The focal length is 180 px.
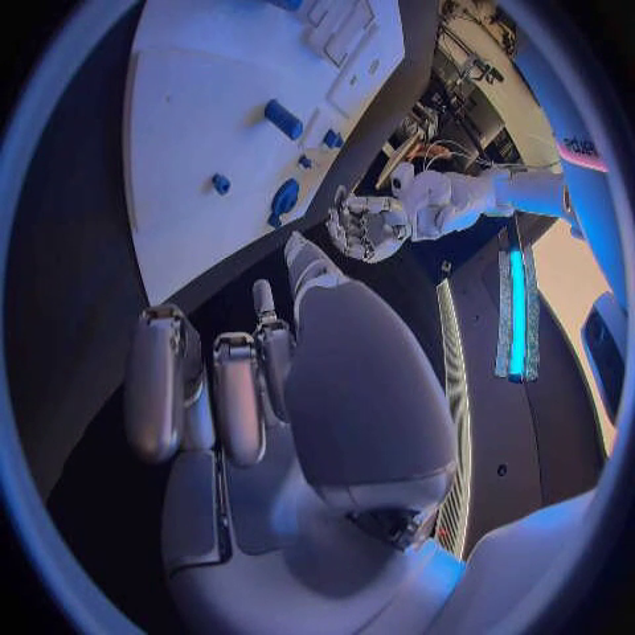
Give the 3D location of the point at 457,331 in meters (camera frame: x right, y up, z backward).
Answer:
(1.939, -0.154, -1.944)

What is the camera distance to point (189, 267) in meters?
0.197

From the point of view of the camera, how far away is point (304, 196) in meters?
0.365

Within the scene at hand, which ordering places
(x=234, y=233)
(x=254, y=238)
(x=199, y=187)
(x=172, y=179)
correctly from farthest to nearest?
(x=254, y=238) → (x=234, y=233) → (x=199, y=187) → (x=172, y=179)

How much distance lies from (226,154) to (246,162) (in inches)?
1.26

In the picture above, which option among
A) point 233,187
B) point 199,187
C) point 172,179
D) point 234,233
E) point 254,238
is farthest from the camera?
point 254,238

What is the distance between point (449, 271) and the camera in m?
2.542

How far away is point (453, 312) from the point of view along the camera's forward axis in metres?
2.149

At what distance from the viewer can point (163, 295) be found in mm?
178

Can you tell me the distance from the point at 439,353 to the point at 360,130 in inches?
90.13

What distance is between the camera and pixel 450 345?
1.958 meters

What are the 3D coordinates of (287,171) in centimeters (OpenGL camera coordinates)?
(-3.9, 17.8, -23.5)

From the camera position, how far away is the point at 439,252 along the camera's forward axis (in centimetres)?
250.3

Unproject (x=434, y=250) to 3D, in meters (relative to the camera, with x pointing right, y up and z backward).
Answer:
(2.059, 0.907, -2.541)

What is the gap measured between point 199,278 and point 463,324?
2.729 m

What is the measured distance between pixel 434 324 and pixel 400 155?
5.618ft

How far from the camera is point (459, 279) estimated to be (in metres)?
2.258

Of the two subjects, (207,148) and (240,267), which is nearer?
(207,148)

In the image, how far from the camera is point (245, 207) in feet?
0.707

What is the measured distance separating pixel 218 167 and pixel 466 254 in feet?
11.319

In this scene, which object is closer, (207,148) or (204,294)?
(207,148)

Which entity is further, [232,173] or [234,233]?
[234,233]

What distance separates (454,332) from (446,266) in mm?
1104
